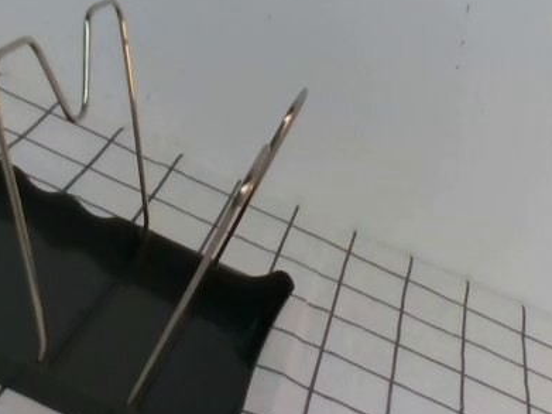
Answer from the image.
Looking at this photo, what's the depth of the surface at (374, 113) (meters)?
0.623m.

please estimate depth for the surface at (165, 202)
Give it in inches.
23.9in.

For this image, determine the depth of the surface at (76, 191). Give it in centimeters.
58.0cm.

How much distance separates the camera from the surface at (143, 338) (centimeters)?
48.2cm.

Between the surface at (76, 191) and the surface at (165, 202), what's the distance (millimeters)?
63mm.

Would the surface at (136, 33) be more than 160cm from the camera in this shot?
No.

